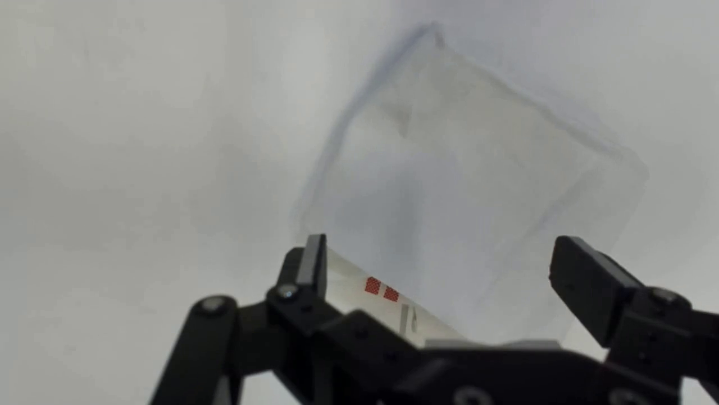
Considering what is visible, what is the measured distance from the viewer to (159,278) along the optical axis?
0.33 meters

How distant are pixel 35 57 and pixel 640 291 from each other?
14.13 inches

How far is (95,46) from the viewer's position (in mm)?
270

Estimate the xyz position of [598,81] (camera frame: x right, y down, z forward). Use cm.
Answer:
(13.9, -7.2, 24.2)

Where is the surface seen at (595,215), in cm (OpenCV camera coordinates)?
(13.8, 0.6, 24.4)

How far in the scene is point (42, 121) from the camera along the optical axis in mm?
291

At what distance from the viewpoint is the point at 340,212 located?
0.27 meters

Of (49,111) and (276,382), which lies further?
(276,382)

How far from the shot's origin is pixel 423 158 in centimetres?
26.1

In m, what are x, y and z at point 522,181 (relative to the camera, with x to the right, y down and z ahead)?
(0.098, -0.014, 0.253)

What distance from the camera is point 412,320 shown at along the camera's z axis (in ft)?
0.92

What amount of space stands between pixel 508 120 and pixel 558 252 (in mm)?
116

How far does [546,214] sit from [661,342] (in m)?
0.17

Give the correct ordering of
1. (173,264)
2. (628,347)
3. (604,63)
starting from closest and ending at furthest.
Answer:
(628,347)
(604,63)
(173,264)

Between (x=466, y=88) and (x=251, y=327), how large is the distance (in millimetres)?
198

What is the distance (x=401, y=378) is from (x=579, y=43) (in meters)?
0.23

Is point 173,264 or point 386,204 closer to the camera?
point 386,204

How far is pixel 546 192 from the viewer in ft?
0.82

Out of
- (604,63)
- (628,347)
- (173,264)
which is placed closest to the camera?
(628,347)

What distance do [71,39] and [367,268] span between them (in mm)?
245

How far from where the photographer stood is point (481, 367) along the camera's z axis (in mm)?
91

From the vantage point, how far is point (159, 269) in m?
0.32

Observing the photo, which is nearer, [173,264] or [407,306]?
[407,306]
